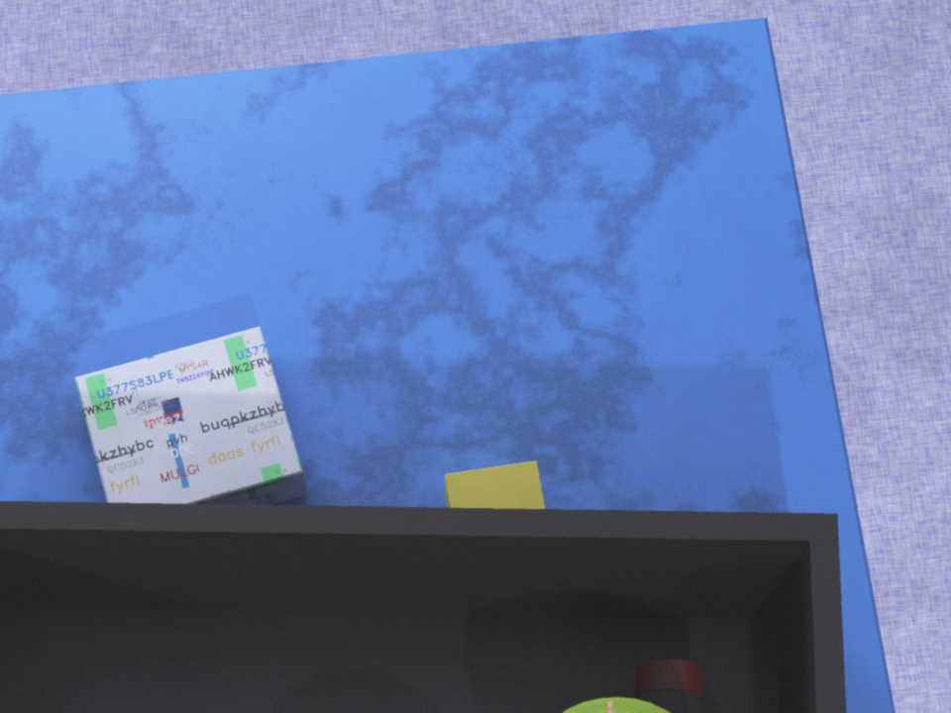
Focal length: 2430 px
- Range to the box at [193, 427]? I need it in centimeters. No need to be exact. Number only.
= 110
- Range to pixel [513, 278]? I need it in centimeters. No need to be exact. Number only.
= 117
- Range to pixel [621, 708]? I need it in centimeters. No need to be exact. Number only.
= 96
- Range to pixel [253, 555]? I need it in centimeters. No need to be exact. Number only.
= 102
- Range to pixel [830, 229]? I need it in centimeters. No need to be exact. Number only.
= 203
